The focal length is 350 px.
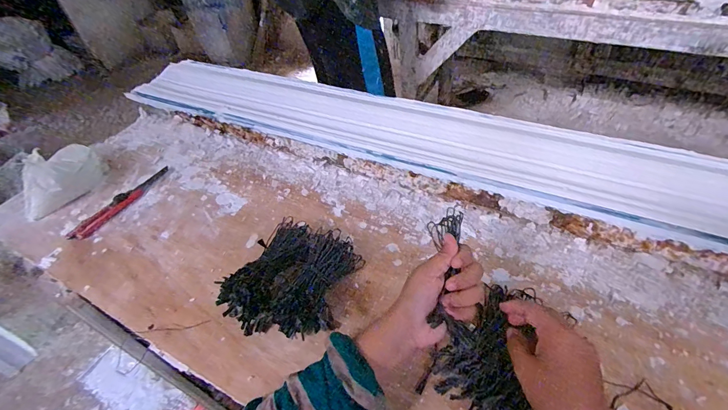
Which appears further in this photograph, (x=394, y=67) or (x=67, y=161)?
(x=394, y=67)

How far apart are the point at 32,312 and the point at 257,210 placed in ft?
4.536

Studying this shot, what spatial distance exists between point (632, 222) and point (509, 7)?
1.041 metres

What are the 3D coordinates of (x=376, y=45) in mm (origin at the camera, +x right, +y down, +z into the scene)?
(42, -528, 1173)

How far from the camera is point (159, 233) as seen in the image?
0.587m

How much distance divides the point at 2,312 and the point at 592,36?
2389 millimetres

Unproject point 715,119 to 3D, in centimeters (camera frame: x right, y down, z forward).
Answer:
(191.0, -46.5, 191.5)

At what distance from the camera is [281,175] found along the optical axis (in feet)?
2.206

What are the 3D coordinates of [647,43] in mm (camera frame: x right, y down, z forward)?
(878, -500, 1093)

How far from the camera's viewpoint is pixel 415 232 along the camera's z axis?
550 mm

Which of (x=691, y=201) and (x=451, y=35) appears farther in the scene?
(x=451, y=35)

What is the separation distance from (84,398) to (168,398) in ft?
0.938

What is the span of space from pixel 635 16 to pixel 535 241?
3.305ft

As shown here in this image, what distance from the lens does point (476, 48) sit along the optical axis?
2.297 m

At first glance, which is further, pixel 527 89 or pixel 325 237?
pixel 527 89

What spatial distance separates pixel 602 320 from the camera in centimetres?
43.5

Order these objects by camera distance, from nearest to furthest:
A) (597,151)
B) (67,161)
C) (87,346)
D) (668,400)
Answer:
(668,400) → (597,151) → (67,161) → (87,346)

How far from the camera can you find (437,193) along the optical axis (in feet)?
1.968

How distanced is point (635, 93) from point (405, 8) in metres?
1.555

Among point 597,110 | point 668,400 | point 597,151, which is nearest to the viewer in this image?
point 668,400

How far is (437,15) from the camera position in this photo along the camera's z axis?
51.86 inches

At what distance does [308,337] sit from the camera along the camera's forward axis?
1.435 feet

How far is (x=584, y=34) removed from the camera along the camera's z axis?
1159 millimetres
